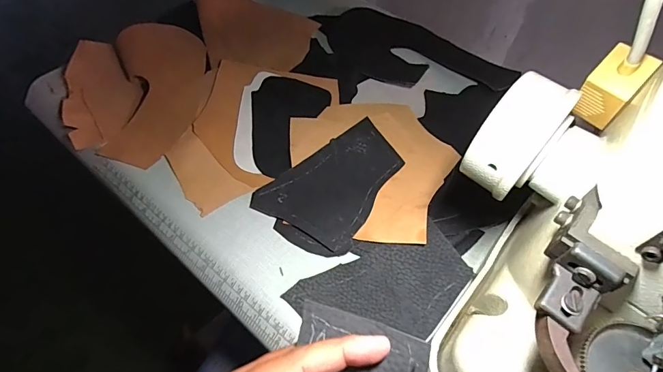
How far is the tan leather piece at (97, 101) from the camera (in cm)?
50.4
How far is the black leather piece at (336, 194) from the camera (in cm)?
43.4
